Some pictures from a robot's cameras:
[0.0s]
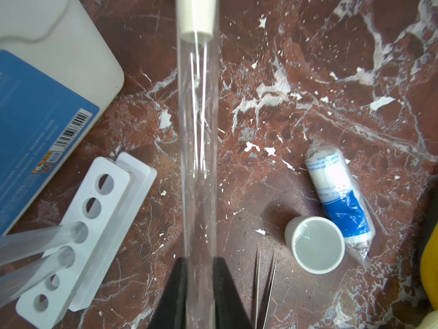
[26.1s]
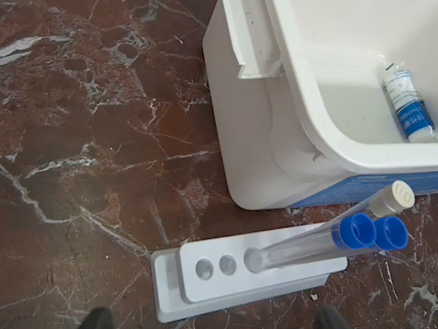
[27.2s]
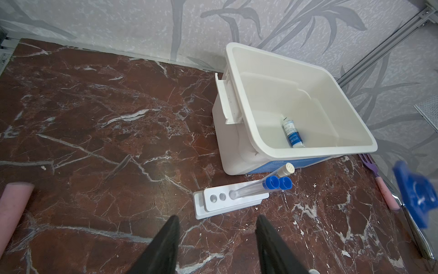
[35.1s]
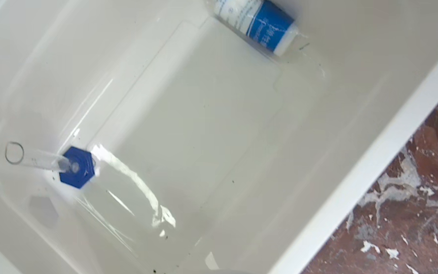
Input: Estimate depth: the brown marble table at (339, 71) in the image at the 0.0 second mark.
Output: 0.223 m
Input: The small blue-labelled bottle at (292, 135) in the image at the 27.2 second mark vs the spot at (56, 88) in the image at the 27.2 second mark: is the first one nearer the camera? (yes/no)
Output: no
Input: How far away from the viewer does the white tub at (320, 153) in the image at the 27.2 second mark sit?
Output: 0.250 m
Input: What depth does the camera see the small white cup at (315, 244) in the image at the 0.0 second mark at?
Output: 0.185 m
